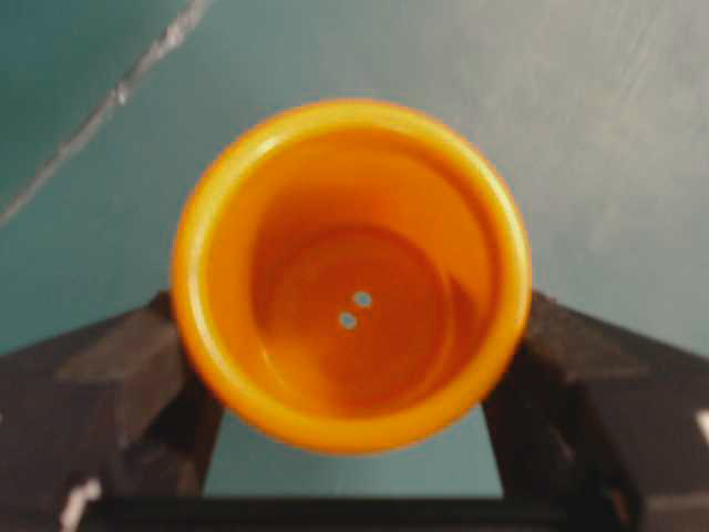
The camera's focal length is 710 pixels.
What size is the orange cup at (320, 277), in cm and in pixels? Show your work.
True span ≈ 5.6 cm
Edges: (173, 277), (530, 277)
Apparent span = 530 - 173 = 357 px
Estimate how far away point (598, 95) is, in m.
0.236
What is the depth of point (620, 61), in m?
0.239
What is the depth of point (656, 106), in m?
0.238
